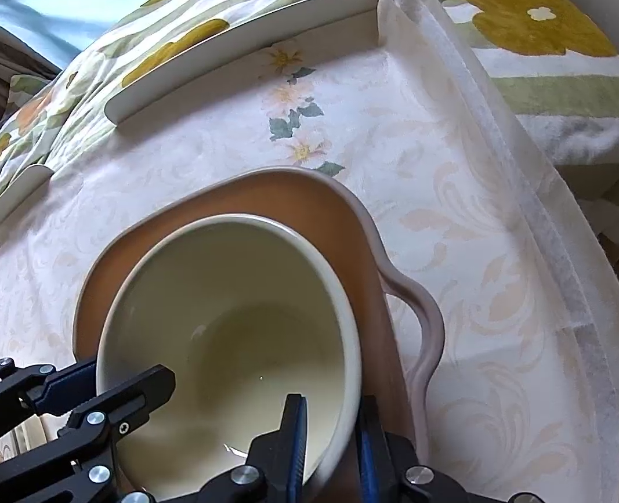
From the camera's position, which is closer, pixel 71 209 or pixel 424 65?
pixel 424 65

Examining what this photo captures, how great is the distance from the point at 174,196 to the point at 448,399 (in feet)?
0.671

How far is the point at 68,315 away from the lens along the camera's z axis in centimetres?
23.2

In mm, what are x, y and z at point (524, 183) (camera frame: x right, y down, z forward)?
(84, -31, 123)

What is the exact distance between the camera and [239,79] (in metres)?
0.248

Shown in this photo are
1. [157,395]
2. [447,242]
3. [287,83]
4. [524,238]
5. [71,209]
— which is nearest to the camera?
[157,395]

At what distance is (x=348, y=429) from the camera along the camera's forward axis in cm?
8.0

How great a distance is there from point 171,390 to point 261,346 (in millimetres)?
41

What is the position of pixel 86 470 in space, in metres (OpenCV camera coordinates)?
(-0.061, 0.054, 0.067)

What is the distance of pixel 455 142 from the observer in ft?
0.571

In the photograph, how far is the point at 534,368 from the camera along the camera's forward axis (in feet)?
0.416

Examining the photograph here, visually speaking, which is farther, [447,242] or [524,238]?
[447,242]

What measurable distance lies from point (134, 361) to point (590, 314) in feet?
0.589

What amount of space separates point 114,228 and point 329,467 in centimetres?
23.7

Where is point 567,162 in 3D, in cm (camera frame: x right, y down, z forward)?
(31.1, -12.6, 34.6)

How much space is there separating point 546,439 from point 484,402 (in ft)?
0.116

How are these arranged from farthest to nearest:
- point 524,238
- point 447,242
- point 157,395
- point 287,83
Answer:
point 287,83, point 447,242, point 524,238, point 157,395

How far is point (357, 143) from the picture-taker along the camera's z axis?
0.196m

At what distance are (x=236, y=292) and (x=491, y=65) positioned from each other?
468 millimetres

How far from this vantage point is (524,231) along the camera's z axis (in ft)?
0.454

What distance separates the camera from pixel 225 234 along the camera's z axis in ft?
0.400

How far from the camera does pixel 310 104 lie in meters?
0.218
